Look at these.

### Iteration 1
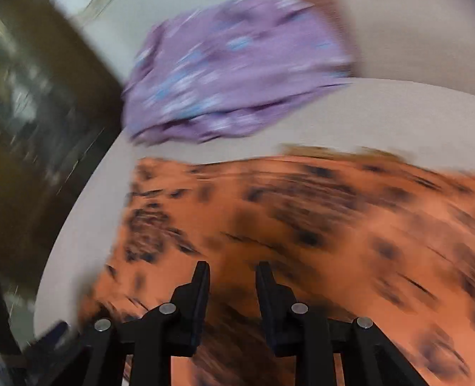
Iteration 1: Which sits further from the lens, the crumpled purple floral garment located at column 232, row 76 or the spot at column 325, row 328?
crumpled purple floral garment located at column 232, row 76

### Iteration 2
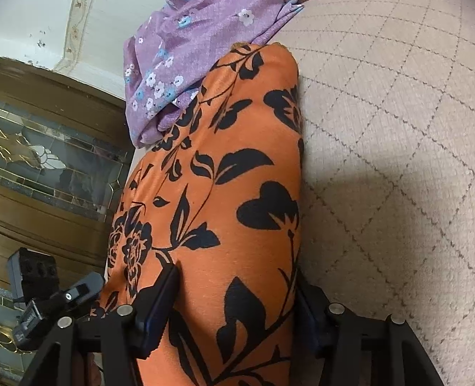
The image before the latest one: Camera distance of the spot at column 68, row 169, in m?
0.714
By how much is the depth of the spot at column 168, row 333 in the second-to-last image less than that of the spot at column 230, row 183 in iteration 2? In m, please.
0.035
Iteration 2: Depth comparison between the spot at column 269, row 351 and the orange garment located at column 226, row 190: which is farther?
orange garment located at column 226, row 190
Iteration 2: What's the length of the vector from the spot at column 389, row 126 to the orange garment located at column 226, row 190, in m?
0.097
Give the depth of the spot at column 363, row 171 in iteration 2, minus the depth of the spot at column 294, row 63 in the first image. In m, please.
-0.181
